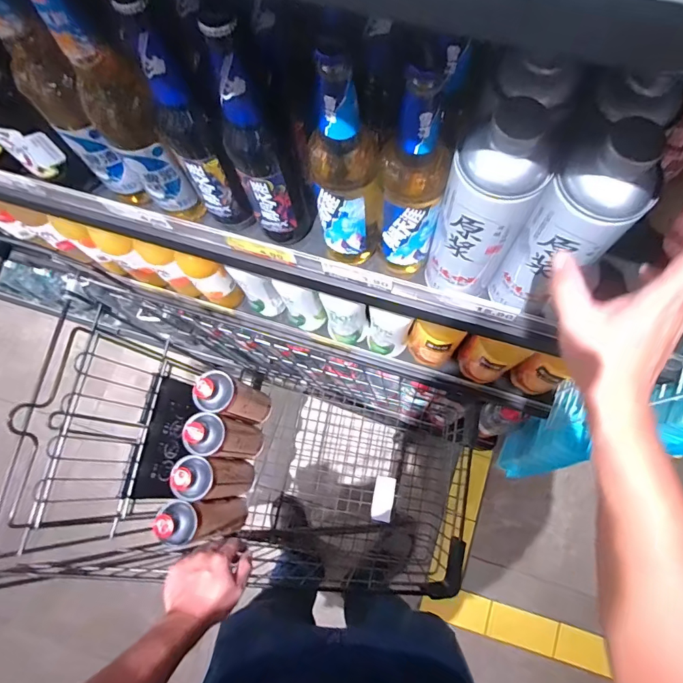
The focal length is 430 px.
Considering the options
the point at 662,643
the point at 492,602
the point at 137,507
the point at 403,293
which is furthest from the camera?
the point at 492,602

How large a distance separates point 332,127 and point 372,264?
8.51 inches

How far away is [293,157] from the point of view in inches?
19.65

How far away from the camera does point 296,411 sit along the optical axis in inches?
54.18

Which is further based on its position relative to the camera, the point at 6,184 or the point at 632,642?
the point at 6,184

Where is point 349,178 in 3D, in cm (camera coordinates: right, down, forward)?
(0.9, -14.9, 41.0)

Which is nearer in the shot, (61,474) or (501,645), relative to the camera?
(61,474)

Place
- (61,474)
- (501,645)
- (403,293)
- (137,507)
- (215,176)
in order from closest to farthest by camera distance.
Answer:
(215,176), (403,293), (61,474), (137,507), (501,645)

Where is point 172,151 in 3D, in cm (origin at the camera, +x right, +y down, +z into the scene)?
(-17.6, -19.7, 47.8)

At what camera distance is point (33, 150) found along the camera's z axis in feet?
1.76

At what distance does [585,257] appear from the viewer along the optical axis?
374 mm

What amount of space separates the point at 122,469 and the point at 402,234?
602 millimetres

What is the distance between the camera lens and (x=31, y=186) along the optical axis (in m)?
0.62

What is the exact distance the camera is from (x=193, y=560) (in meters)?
0.57

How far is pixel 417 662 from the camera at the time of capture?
462 mm

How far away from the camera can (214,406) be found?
80.0 centimetres

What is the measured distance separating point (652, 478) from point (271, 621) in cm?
52.6

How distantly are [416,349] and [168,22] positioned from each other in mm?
597

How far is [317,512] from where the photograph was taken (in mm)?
1310

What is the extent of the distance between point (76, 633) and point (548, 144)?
56.51 inches

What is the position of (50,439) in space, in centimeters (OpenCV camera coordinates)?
(-39.8, 14.0, 59.9)

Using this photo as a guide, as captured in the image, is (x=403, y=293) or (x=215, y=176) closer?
(x=215, y=176)

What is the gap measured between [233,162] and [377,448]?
1.05 metres
